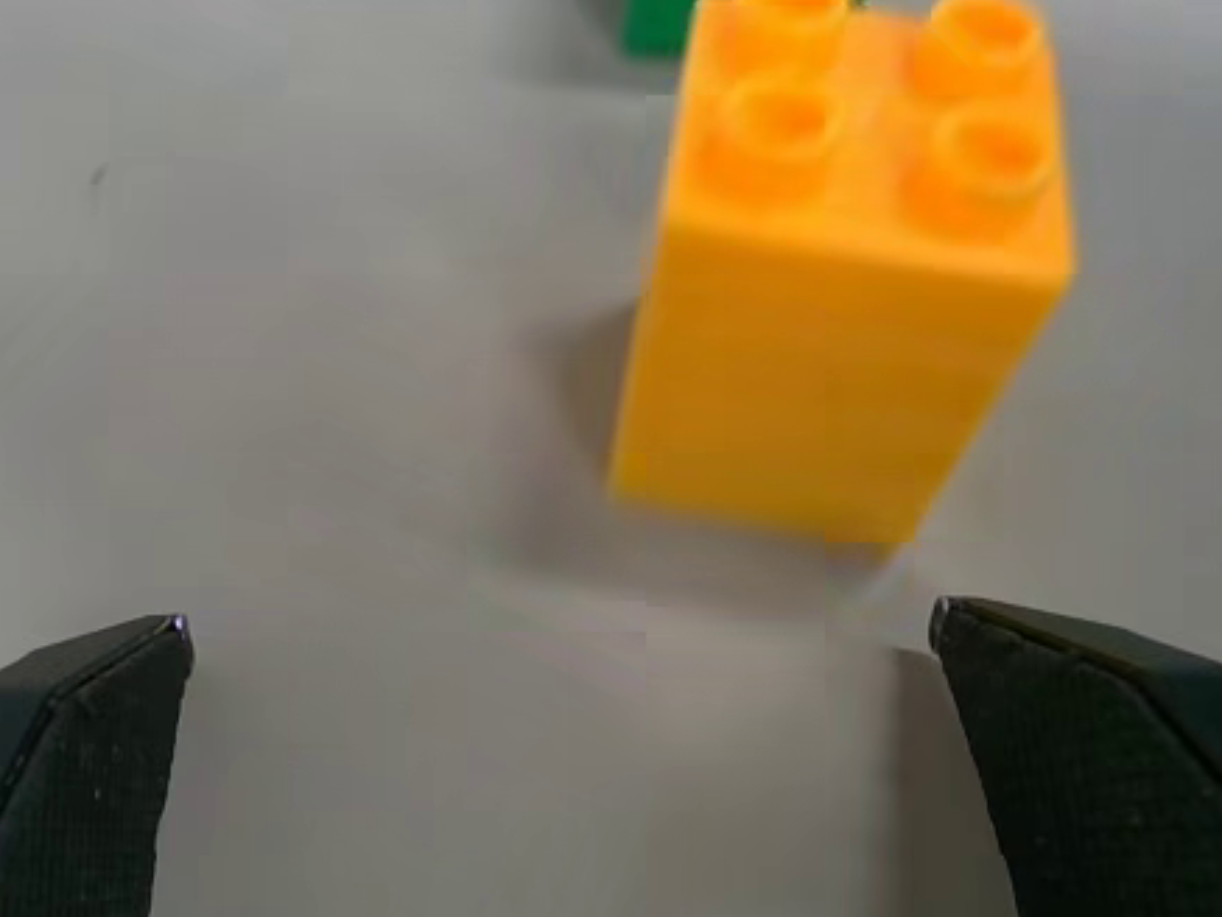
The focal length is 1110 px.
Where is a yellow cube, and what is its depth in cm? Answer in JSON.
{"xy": [868, 250], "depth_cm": 8.2}
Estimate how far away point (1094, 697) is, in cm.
7.6
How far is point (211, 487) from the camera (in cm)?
10.9
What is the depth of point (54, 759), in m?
0.071
